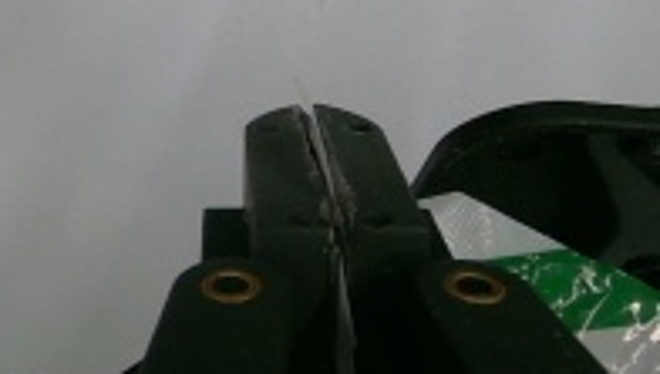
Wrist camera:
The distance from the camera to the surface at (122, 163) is 26 centimetres.
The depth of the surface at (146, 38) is 27 centimetres.
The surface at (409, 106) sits 28 centimetres from the camera.
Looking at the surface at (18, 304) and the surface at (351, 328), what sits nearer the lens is the surface at (351, 328).
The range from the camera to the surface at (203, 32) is 27 centimetres.
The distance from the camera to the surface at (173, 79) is 27 centimetres.
